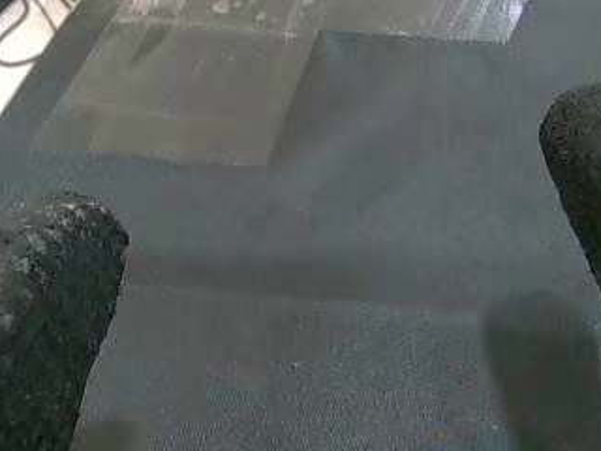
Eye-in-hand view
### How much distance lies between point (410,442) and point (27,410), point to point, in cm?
10.5 centimeters.

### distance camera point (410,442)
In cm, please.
16.4 centimeters.

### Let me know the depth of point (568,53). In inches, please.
8.6 inches.

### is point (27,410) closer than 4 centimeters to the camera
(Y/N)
N.

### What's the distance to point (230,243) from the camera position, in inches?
8.0 inches.

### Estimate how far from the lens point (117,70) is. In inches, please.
10.0 inches.

